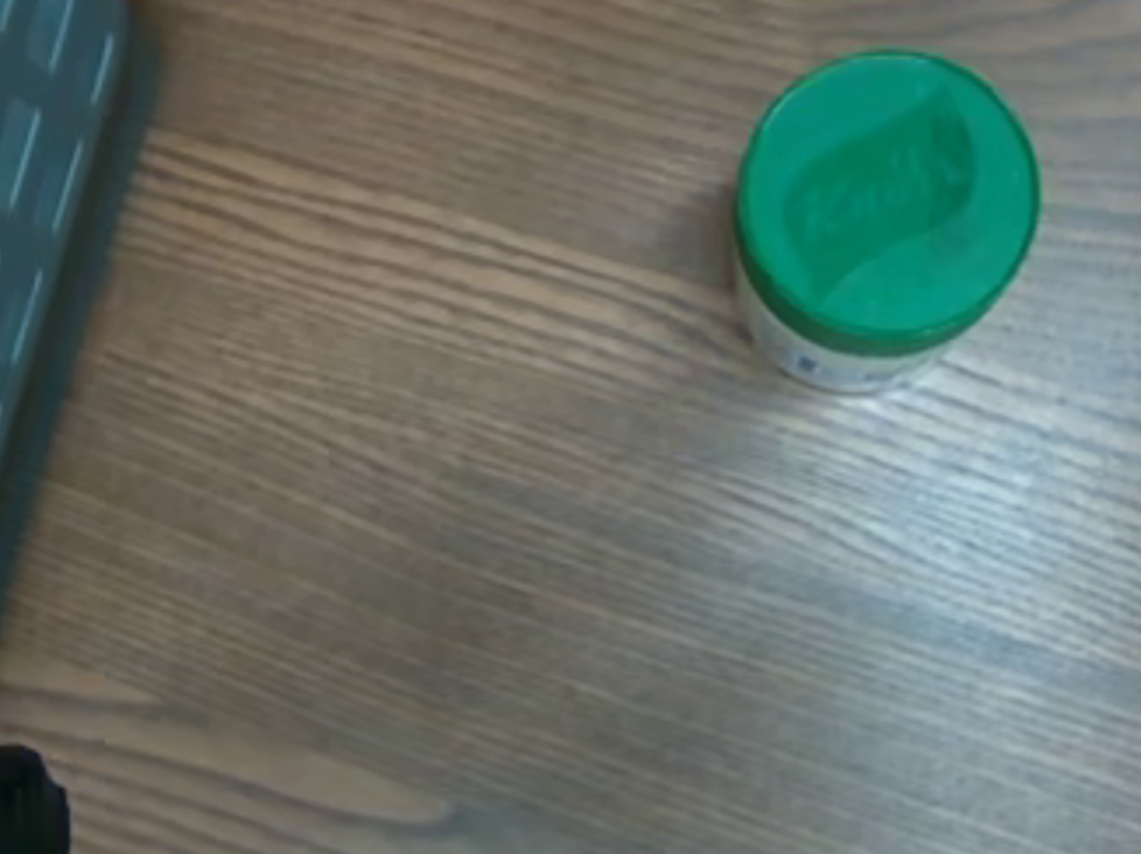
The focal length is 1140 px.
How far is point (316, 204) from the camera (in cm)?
34.3
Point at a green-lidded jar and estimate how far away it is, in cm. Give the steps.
Pixel: (887, 211)
Edges: (736, 222), (1037, 222)
Size in the image = 1037 - 736 = 301 px
Physical size ≈ 6.4 cm
Depth = focal length * physical size / size in the image = 1140 * 6.4 / 301 = 24.2 cm
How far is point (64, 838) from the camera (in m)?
0.10
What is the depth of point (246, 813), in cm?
32.3
